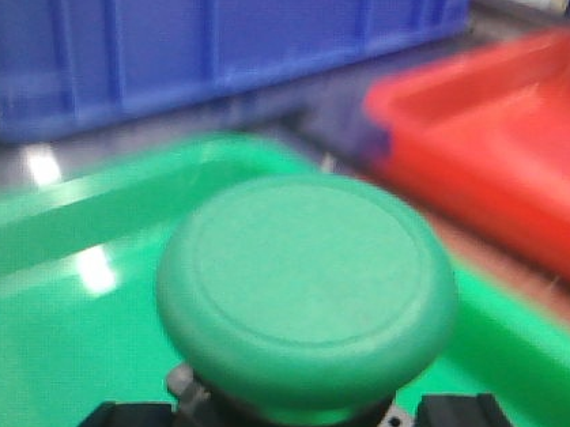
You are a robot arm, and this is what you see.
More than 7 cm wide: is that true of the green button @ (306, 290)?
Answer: no
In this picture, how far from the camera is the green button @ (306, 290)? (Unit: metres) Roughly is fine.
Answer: 0.08 m
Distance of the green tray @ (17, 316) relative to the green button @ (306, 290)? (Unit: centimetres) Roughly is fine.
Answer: 22 cm
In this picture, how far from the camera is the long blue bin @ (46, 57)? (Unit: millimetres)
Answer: 351 mm
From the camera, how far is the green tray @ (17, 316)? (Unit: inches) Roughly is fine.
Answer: 11 in
